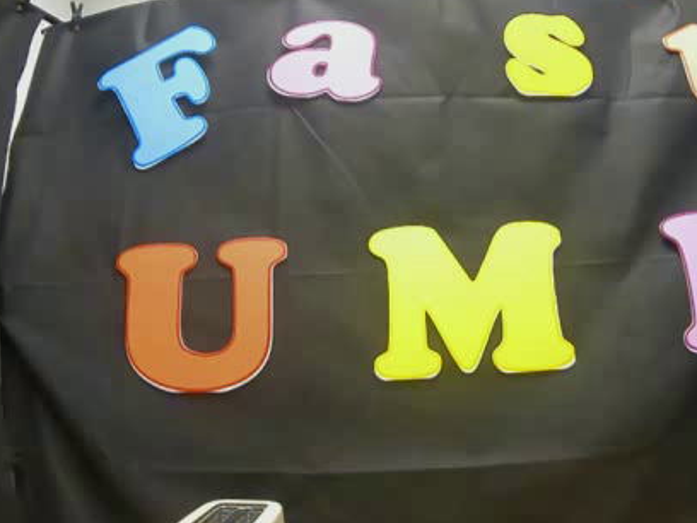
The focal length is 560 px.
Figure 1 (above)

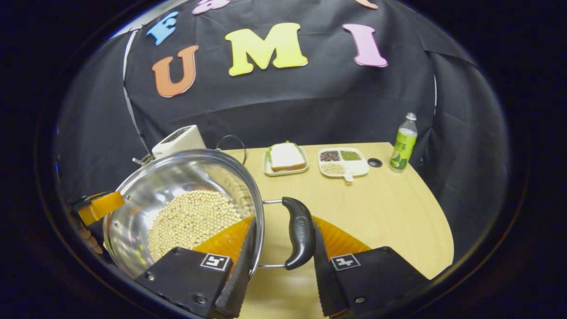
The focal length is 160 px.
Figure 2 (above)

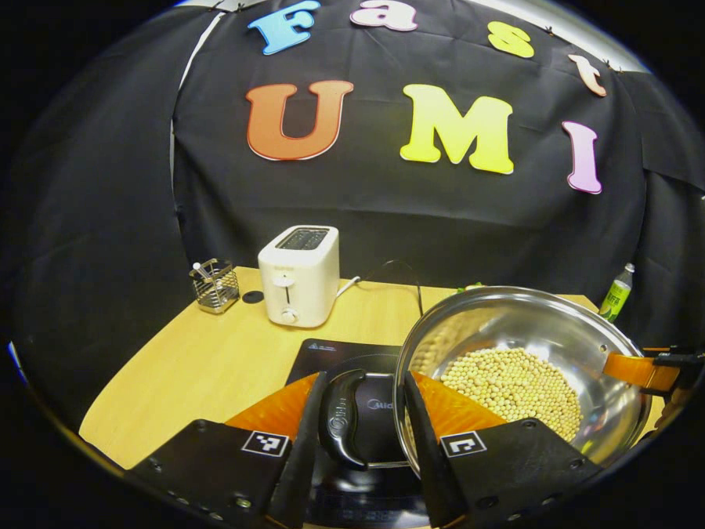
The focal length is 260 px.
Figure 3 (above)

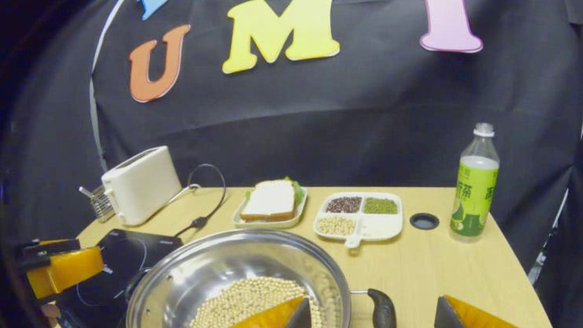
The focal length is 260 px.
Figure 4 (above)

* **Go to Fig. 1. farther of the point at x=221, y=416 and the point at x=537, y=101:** point at x=537, y=101
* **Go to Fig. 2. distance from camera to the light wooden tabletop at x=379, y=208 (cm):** 31.3
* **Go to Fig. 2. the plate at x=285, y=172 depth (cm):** 47.6
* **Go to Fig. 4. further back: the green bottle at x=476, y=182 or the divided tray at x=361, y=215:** divided tray
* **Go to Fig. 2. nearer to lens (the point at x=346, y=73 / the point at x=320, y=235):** point at x=320, y=235
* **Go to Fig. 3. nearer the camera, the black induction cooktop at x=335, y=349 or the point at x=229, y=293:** black induction cooktop at x=335, y=349
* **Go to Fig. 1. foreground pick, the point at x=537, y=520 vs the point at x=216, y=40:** point at x=537, y=520
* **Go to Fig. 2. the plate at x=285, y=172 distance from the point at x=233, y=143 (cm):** 41.6
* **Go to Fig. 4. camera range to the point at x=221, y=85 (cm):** 76.4
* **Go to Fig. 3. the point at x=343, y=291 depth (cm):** 59.8
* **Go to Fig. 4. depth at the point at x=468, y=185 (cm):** 29.6
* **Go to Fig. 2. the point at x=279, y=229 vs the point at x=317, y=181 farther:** point at x=317, y=181
